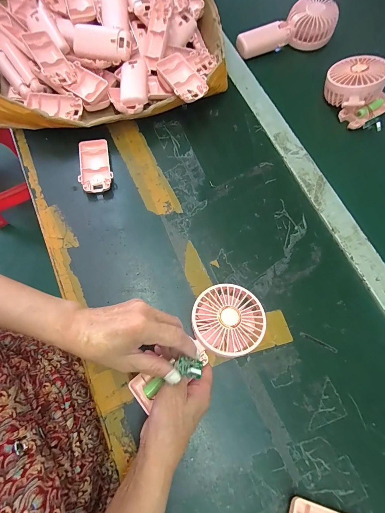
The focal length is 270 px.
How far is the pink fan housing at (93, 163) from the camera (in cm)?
43.3
